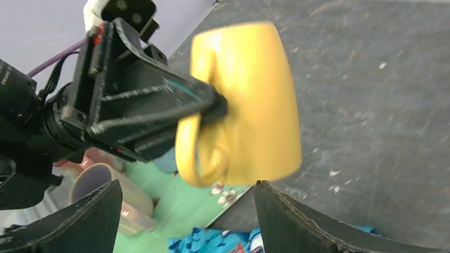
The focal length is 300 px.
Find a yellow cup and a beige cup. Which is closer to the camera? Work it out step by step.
Yellow cup: pixel (245, 146), depth ≈ 19.0 cm
Beige cup: pixel (136, 221), depth ≈ 43.0 cm
Comparison: 19.0 < 43.0
Closer: yellow cup
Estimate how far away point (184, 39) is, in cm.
77.9
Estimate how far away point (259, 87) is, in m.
0.182
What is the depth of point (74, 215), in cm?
9.7
